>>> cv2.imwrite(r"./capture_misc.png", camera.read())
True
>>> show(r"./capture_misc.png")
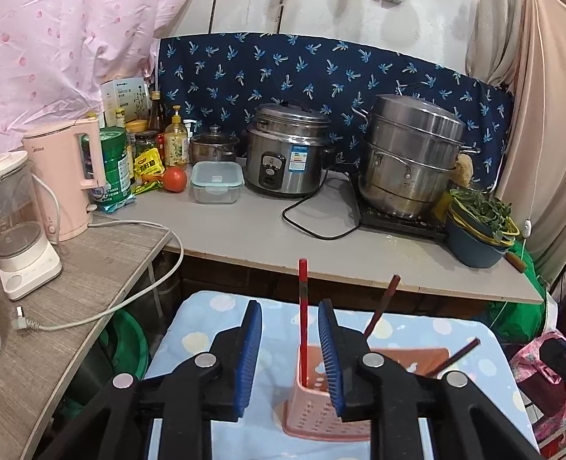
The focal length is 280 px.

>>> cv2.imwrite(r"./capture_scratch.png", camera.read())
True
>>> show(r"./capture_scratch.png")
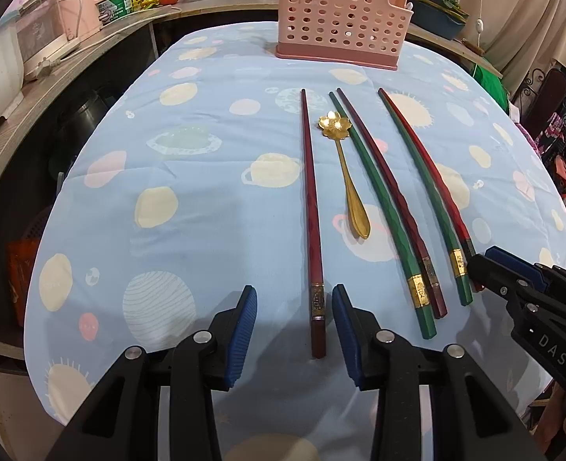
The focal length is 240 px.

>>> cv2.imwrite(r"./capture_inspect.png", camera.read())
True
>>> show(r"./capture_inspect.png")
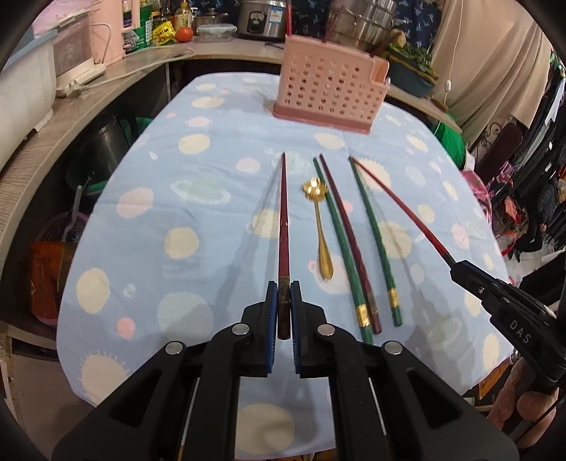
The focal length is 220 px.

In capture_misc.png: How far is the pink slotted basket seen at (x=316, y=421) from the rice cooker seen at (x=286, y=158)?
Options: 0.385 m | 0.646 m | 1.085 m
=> 0.646 m
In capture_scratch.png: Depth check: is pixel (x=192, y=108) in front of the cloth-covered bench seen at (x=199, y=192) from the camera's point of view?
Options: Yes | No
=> No
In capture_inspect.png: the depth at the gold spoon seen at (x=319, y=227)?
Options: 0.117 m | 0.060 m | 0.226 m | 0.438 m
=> 0.226 m
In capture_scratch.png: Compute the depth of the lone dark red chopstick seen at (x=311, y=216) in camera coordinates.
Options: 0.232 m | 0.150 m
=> 0.150 m
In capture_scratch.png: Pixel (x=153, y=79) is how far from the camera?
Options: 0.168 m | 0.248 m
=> 0.248 m
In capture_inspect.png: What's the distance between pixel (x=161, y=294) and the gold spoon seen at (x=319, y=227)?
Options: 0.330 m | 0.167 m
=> 0.167 m
